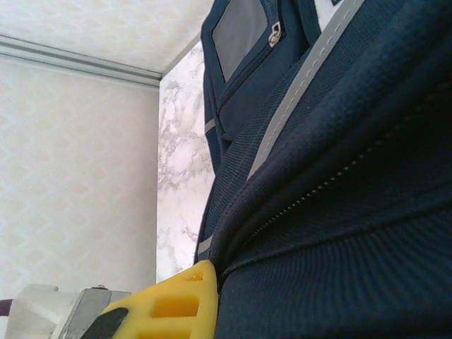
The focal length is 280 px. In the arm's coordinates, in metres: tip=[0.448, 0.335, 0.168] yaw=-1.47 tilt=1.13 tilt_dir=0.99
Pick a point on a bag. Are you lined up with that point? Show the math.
Bag: pixel (340, 212)
Spot straight below the gripper: (434, 249)
Gap right in the image ≈ 0.041 m, after correcting for the viewing angle (in raw pixels, the point is left of the landing spot)
Gap up in the image ≈ 0.022 m
Image right, in the arm's axes = (cos(yaw), sin(yaw)) = (cos(-1.47), sin(-1.47)) = (0.101, -0.995)
Image up, in the arm's axes = (-sin(yaw), cos(yaw)) = (0.995, 0.101)
Move = gap right · image right + gap up · image up = 0.041 · (0.101, -0.995) + 0.022 · (0.995, 0.101) = (0.026, -0.039) m
Goal = tip + move = (0.448, 0.335) + (0.026, -0.039) = (0.474, 0.296) m
Distance to move = √(0.026² + (-0.039)²) = 0.047 m
Lined up (within 0.02 m)? 0.047 ≥ 0.02, so no
